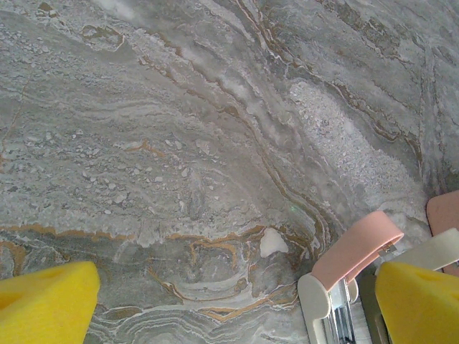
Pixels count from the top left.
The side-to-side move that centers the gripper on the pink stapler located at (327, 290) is five centimetres to the right.
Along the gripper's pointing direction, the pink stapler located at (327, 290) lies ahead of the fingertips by five centimetres.
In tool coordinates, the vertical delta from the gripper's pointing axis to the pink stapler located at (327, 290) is six centimetres down.
